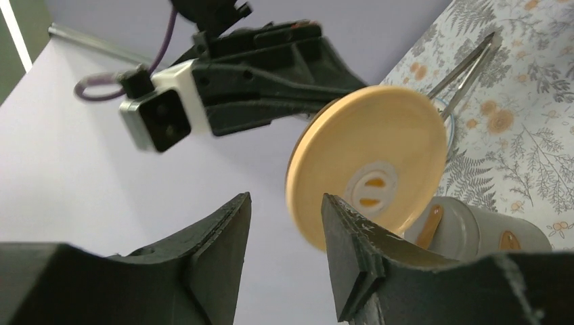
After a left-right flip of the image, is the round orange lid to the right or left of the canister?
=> right
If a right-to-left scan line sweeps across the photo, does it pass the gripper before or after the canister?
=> after
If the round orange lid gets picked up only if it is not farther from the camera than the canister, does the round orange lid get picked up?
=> yes
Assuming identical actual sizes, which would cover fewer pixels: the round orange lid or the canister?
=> the canister
